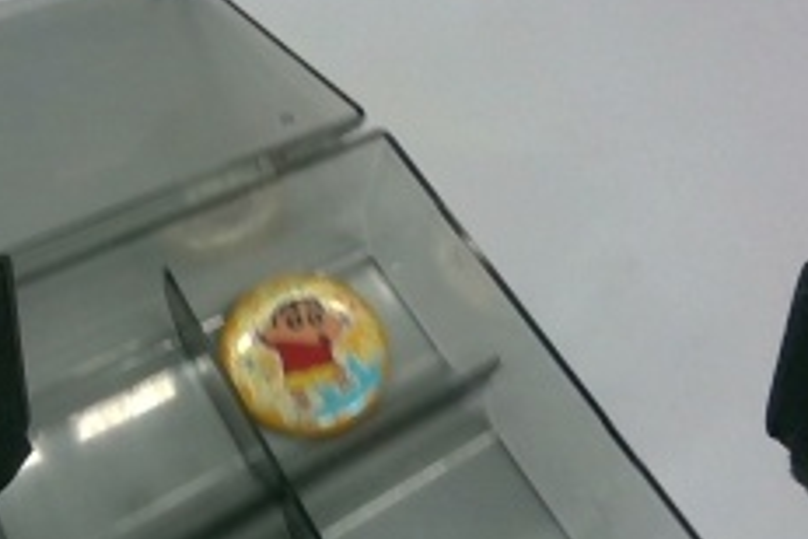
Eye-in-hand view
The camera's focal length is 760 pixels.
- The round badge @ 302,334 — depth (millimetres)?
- 202 mm
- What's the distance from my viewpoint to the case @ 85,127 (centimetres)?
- 23.5 cm
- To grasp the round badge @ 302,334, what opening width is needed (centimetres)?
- 4.3 cm
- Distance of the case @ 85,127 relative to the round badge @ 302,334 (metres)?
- 0.097 m
